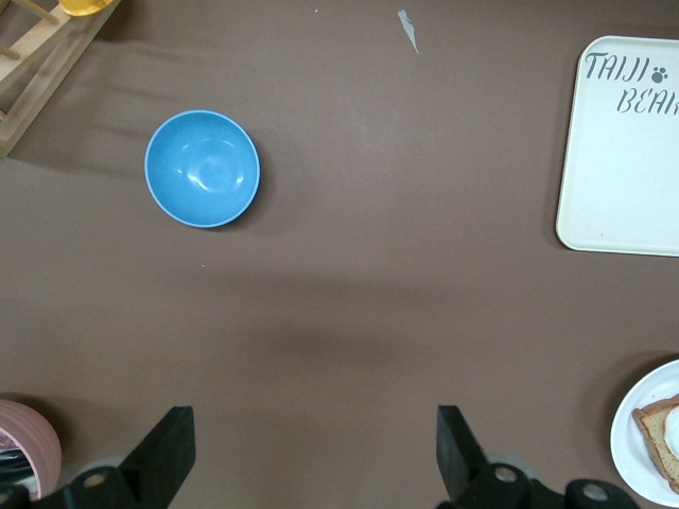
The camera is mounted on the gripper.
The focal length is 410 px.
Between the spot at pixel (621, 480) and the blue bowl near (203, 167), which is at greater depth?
The spot at pixel (621, 480)
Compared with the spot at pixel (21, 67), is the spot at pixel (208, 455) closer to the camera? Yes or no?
No
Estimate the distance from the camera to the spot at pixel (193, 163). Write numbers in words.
Five hundred nine millimetres
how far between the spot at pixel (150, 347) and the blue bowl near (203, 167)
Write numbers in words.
Two hundred fifty-eight millimetres
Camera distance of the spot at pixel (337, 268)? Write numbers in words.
Five hundred forty-seven millimetres
